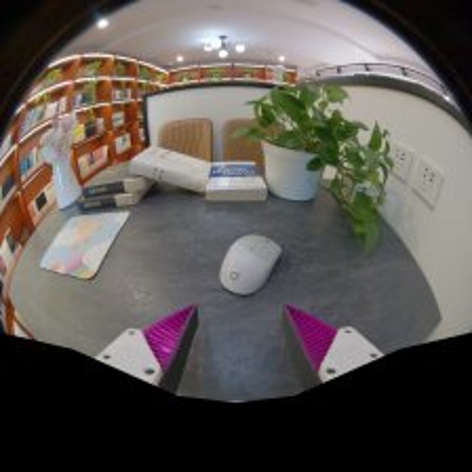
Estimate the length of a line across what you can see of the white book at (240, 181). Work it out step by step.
Actual size ≈ 13.6 cm
Opposite edges: (209, 181), (264, 181)
Size in the image = 264 - 209 = 55 px
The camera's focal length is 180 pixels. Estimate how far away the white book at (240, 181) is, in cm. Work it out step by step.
Depth = focal length * actual size / size in the image = 180 * 13.6 / 55 = 44.5 cm
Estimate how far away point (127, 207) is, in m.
0.405
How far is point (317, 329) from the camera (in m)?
0.104
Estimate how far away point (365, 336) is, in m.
0.169
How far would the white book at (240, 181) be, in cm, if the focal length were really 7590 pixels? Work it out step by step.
Depth = focal length * actual size / size in the image = 7590 * 13.6 / 55 = 1876.8 cm
